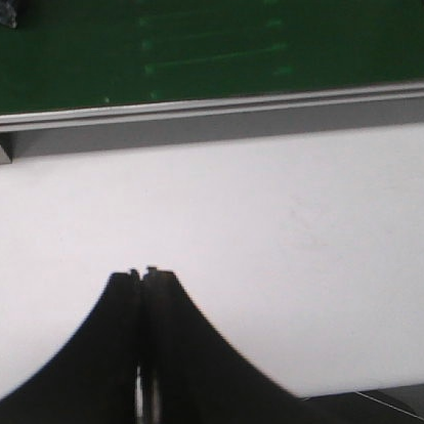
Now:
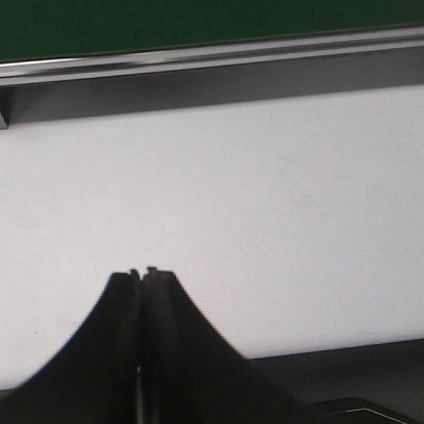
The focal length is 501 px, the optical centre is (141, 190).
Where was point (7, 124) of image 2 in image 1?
[11, 159]
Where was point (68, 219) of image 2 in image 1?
[74, 262]
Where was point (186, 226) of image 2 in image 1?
[195, 270]
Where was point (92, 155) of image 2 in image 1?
[99, 193]
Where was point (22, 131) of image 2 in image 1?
[26, 166]
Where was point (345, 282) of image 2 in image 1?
[353, 330]
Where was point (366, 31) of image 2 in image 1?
[388, 81]
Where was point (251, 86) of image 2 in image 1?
[263, 119]
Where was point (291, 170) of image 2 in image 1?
[302, 211]
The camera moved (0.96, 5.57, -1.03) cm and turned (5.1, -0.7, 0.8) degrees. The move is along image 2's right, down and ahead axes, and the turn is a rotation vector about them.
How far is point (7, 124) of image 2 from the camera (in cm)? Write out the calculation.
Same point in image 1: (11, 159)
Lens distortion: small
Corrected for the turn = (11, 159) rotated by (-5.1, 0.7, -0.8) degrees = (18, 205)
Parallax in y = 205 - 124 = 81 px
Pixels from centre = 205 - 190 = 15 px
Depth = (focal length * move down - pixels from centre * move ahead) / parallax = (501 * 5.57 - 15 * (-1.03)) / 81 = (2790.57 - (-15.45)) / 81 = 2806.02 / 81 = 34.6 cm
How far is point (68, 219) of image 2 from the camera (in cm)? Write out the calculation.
Same point in image 1: (74, 262)
Lens distortion: small
Corrected for the turn = (74, 262) rotated by (-5.1, 0.7, -0.8) degrees = (80, 309)
Parallax in y = 309 - 219 = 90 px
Pixels from centre = 309 - 190 = 119 px
Depth = (focal length * move down - pixels from centre * move ahead) / parallax = (501 * 5.57 - 119 * (-1.03)) / 90 = (2790.57 - (-122.57)) / 90 = 2913.14 / 90 = 32.4 cm
